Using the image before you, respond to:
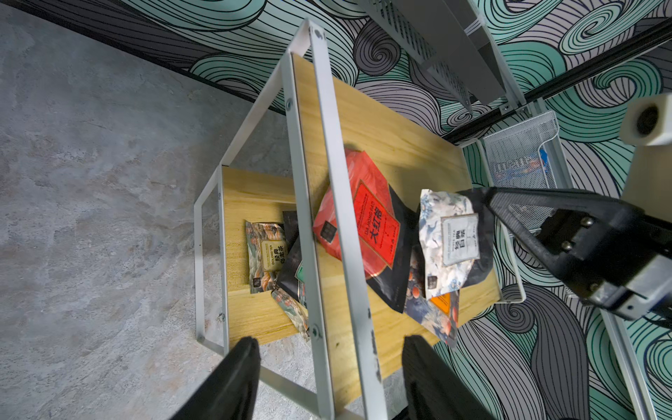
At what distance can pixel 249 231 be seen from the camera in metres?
0.284

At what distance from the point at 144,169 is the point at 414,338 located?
0.443 metres

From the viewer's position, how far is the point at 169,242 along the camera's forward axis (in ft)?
1.204

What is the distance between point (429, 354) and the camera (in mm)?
80

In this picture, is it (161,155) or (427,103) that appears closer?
(161,155)

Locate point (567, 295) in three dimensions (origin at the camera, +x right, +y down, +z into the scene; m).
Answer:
(0.605, 0.194, 0.600)

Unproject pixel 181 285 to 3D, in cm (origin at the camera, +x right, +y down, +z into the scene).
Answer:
(-23.2, 10.3, 36.5)

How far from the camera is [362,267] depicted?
11.3cm

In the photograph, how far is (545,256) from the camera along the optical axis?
0.205 metres

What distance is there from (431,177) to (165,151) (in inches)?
16.36

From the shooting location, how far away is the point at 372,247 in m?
0.151

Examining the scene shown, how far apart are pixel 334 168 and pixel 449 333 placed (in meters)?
0.167

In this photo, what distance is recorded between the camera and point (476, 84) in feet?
1.242

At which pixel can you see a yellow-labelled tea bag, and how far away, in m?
(272, 254), 0.291 m

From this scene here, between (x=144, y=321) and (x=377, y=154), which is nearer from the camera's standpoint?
(x=377, y=154)

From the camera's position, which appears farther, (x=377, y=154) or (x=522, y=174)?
(x=522, y=174)

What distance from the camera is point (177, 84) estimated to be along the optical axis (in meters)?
0.433

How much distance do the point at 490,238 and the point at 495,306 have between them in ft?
2.119
